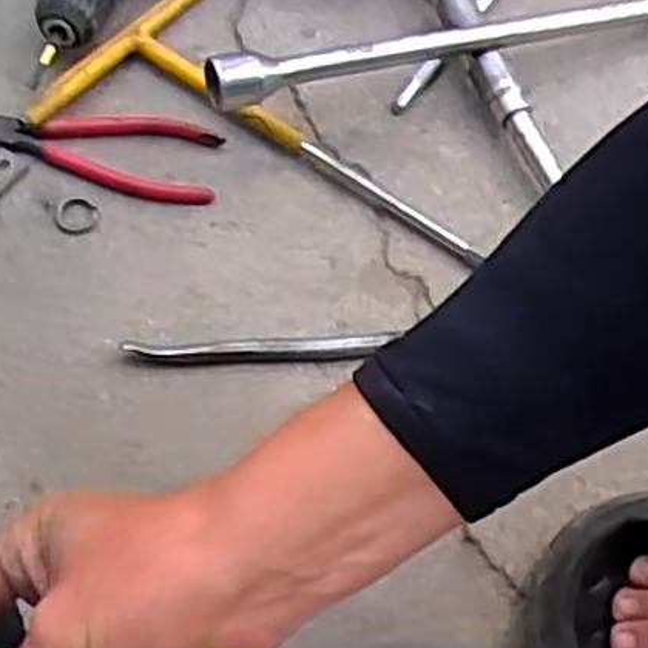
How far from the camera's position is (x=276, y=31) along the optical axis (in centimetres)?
62.9

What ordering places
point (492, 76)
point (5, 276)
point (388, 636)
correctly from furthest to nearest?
point (492, 76) → point (5, 276) → point (388, 636)

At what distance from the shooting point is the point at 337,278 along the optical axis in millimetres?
552

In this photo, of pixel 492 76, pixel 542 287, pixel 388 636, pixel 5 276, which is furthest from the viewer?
pixel 492 76

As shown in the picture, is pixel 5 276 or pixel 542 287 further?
pixel 5 276

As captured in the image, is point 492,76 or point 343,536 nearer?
point 343,536

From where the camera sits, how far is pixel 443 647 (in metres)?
0.465

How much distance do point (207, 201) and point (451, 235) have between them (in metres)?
0.136

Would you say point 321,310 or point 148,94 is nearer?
point 321,310

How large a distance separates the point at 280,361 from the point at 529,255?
22.2cm

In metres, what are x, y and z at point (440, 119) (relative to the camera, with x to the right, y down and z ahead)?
(0.069, -0.121, 0.605)

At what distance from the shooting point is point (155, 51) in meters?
0.597

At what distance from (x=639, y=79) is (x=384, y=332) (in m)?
0.255

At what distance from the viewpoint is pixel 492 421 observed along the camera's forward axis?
1.036 feet

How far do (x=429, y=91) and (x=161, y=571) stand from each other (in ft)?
1.270

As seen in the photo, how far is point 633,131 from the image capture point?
1.069 ft

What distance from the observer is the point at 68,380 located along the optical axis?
1.679ft

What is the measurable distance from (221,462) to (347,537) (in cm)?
18.7

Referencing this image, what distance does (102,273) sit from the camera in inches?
21.26

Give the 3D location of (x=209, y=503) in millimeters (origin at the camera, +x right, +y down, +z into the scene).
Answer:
(-36, 57, 320)

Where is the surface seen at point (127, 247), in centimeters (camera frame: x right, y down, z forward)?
(-10.6, -4.1, 55.2)

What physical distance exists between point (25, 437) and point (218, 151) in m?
0.195

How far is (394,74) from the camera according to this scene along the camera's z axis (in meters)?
0.605
